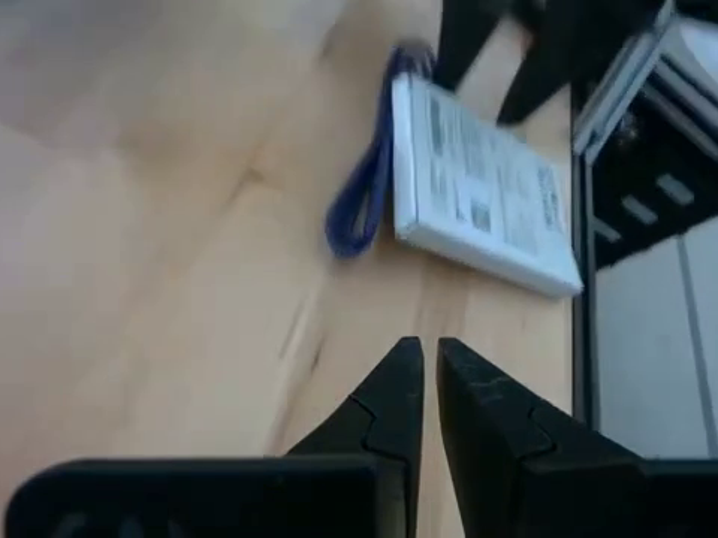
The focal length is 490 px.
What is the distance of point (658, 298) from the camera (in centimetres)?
181.0

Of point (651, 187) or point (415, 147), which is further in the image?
point (651, 187)

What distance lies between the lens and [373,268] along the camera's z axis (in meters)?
0.21

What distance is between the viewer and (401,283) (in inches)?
8.42

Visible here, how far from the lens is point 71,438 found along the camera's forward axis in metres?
0.14

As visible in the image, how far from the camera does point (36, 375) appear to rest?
13.8 centimetres

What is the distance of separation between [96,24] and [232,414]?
158mm

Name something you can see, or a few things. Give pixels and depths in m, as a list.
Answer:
- black frame rail (585,224): 0.301 m
- packet (480,189): 0.228 m

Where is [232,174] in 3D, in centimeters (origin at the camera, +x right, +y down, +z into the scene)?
(-5.0, -3.8, 19.5)

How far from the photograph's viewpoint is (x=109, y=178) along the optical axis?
0.17 meters

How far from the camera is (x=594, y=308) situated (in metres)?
0.27

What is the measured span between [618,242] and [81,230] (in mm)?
526

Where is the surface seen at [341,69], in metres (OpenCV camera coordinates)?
(-0.009, -0.104, 0.253)

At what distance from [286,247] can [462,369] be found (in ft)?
0.39

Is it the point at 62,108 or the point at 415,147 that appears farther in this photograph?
the point at 415,147

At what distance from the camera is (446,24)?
0.26m

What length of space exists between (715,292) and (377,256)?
7.894 ft

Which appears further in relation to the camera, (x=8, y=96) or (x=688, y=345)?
(x=688, y=345)
